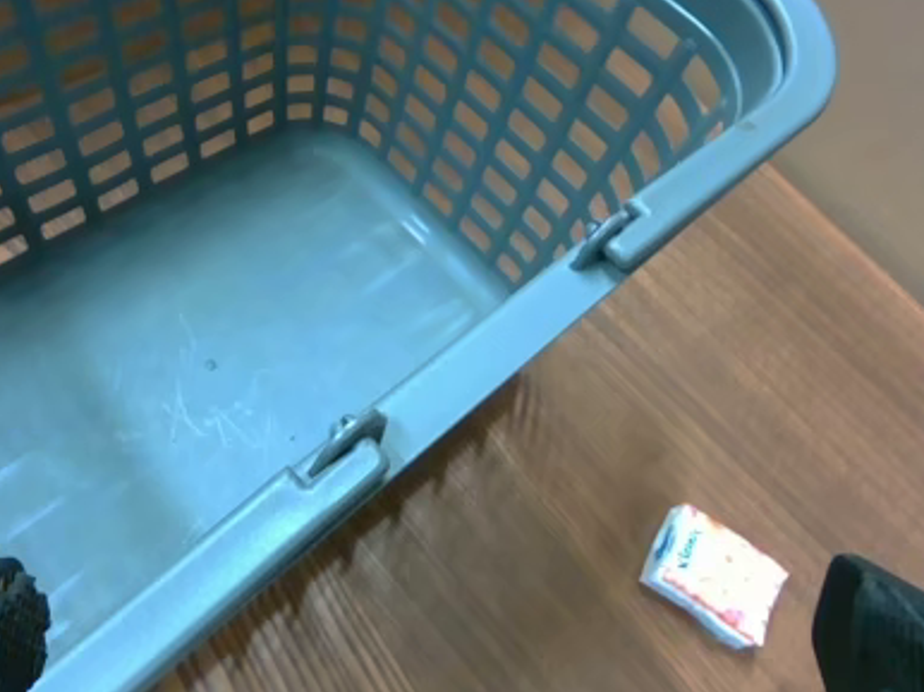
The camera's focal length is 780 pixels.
Query: Fingertips to the small red packet seen at column 714, row 575: how far?
Result: 40 centimetres
